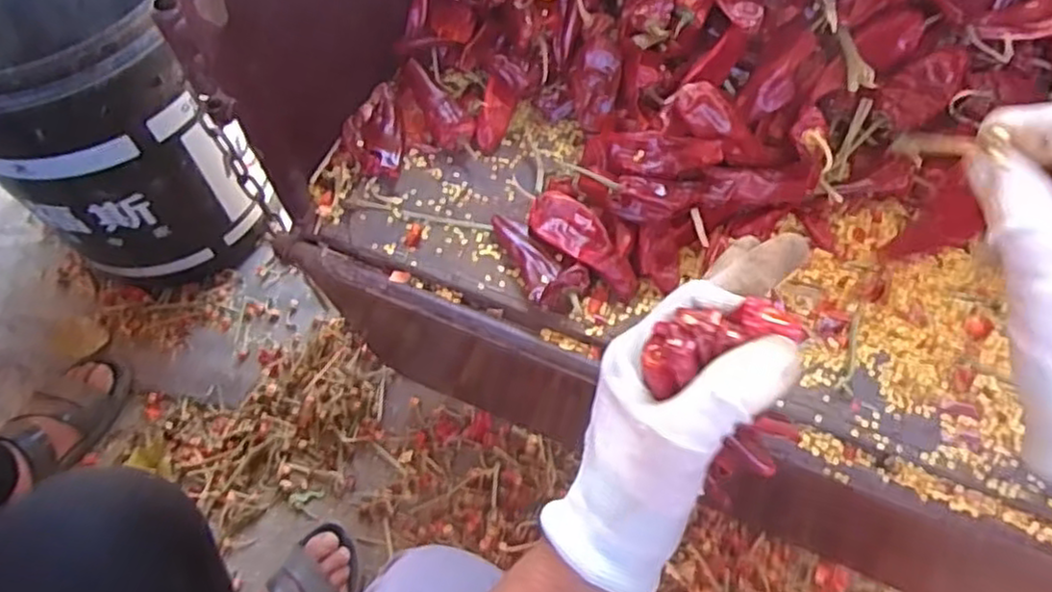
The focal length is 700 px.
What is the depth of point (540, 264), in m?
0.408
